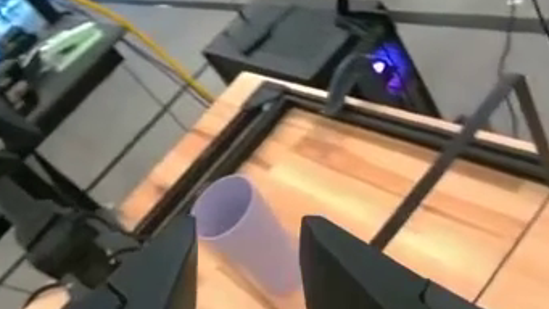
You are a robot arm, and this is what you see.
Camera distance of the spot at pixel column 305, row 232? 10.5 centimeters.
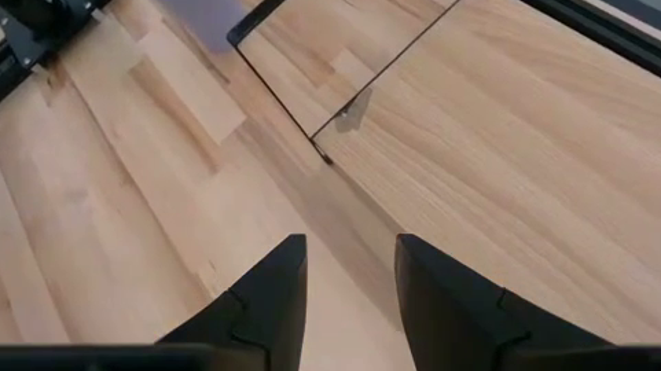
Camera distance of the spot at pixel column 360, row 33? 44.7 centimeters.
